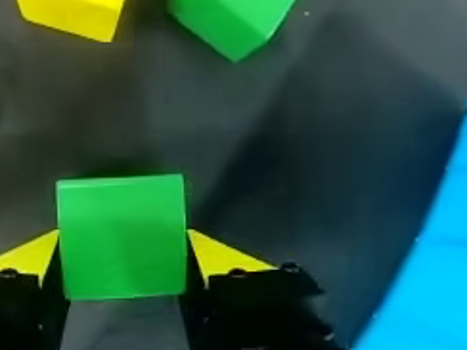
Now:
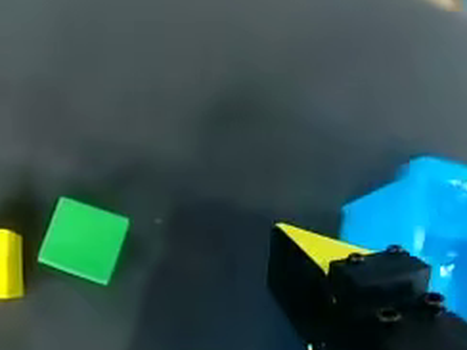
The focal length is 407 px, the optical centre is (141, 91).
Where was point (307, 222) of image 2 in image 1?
[440, 93]
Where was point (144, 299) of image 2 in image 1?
[271, 98]
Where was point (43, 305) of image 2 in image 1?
[134, 60]
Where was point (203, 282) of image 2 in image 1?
[340, 106]
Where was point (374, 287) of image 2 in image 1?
on the gripper
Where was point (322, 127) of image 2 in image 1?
[463, 12]
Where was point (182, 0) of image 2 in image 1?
out of view
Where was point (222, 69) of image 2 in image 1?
out of view
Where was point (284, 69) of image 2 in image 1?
out of view
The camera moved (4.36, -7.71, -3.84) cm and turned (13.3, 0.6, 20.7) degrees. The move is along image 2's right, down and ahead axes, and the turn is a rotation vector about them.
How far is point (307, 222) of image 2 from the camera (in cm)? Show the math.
Match in image 1: (440, 93)
Lens distortion: too large to triangulate
Depth ≈ 18.1 cm
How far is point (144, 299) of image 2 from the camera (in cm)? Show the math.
Match in image 1: (271, 98)
Lens distortion: too large to triangulate
Depth ≈ 16.6 cm
